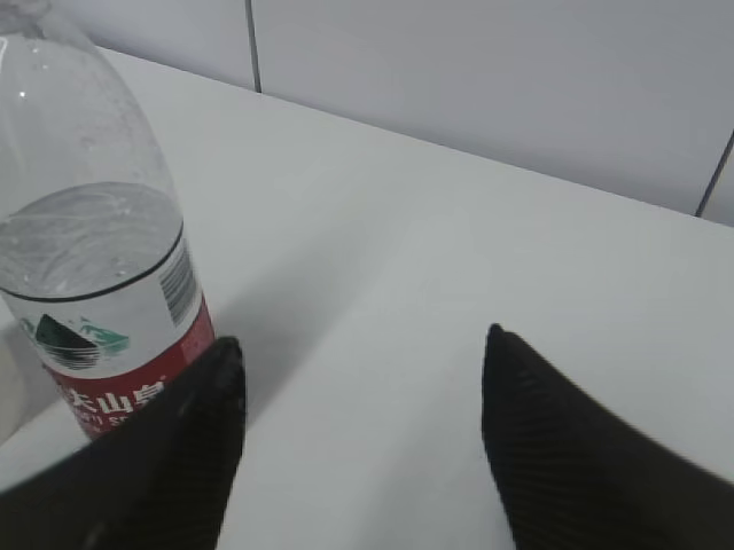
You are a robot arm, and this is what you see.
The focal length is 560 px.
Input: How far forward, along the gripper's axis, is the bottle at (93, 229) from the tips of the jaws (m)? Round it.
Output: 0.06m
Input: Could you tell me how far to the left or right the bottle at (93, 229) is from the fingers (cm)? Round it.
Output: 8cm left
